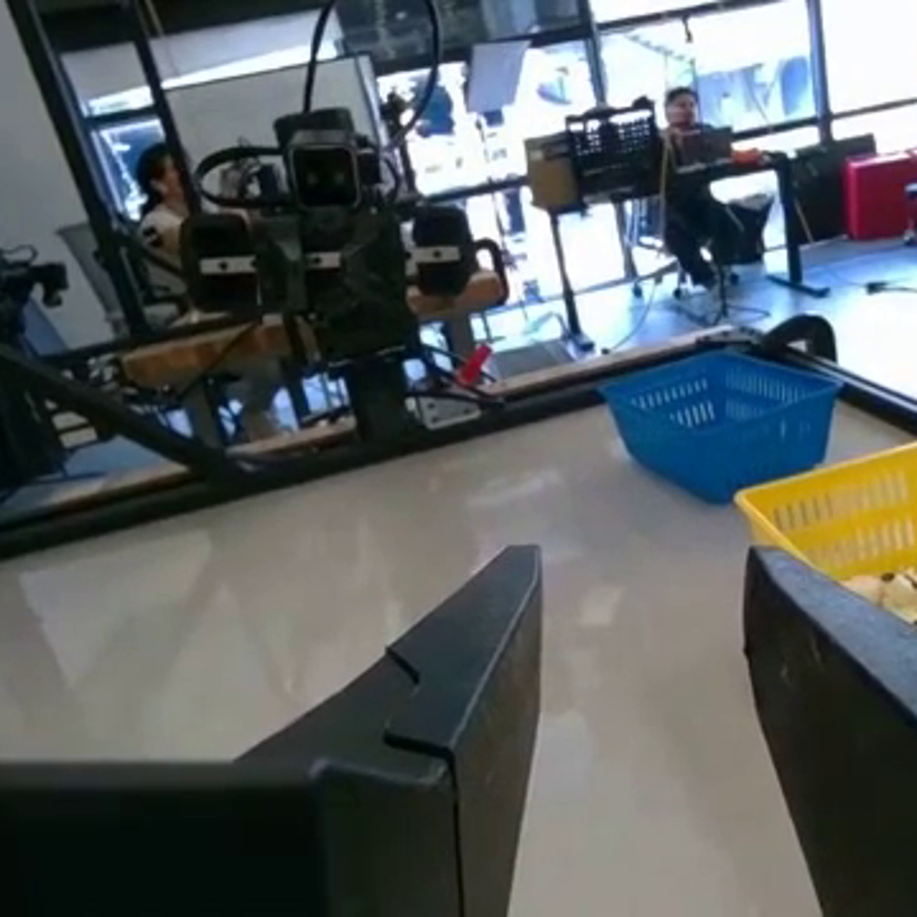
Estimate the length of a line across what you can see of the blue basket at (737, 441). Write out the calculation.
Real size ≈ 15.2 cm
Opposite edges: (633, 454), (836, 387)
Size in pixels = √((836 - 633)² + (454 - 387)²) = 214 px
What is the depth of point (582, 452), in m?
0.66
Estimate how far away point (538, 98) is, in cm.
331.7
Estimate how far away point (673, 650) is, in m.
0.39
